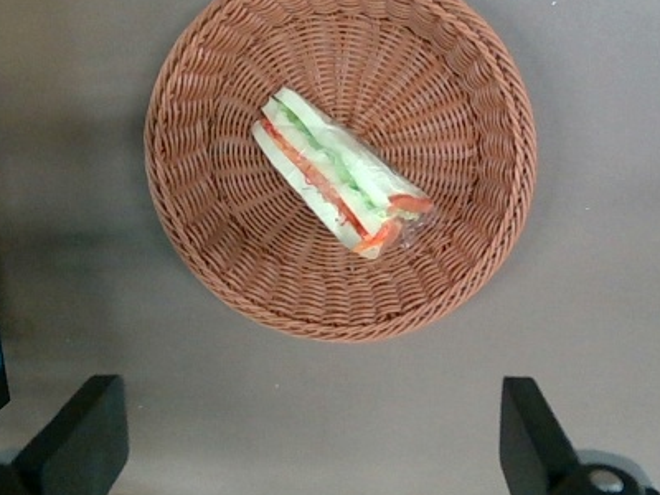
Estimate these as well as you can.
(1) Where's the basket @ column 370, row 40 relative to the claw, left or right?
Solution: right
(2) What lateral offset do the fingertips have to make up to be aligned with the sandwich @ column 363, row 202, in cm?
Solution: 1.2 cm to the right
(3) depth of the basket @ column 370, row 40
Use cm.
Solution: 49.6 cm
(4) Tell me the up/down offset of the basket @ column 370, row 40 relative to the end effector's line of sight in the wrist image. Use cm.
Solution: 10.5 cm up
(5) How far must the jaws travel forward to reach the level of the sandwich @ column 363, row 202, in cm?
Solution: 26.2 cm
